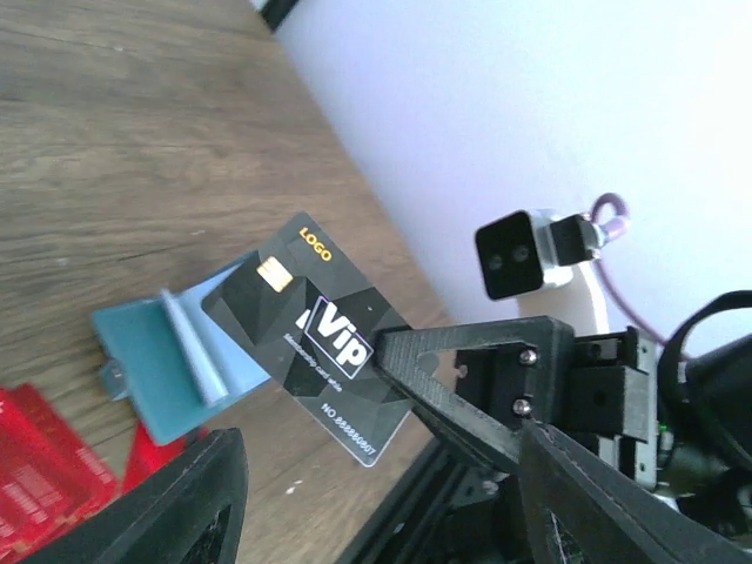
- What side-to-side motion aligns the claw with the dark card?
- 0.029 m left
- how far is the dark card in front of gripper along the direction its pointing
- 0.075 m
